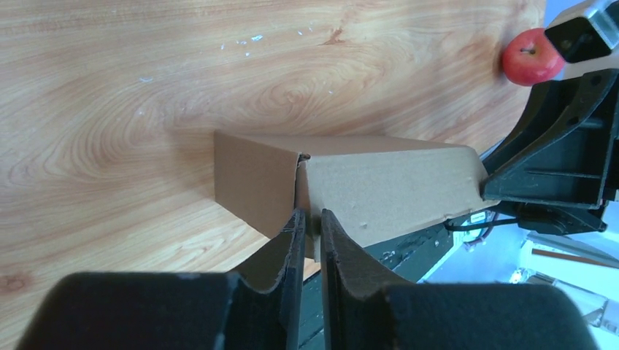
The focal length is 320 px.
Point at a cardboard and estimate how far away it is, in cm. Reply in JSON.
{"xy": [396, 184], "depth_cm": 18.5}
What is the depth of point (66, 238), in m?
0.170
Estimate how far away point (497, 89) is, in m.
0.482
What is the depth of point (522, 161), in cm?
23.2
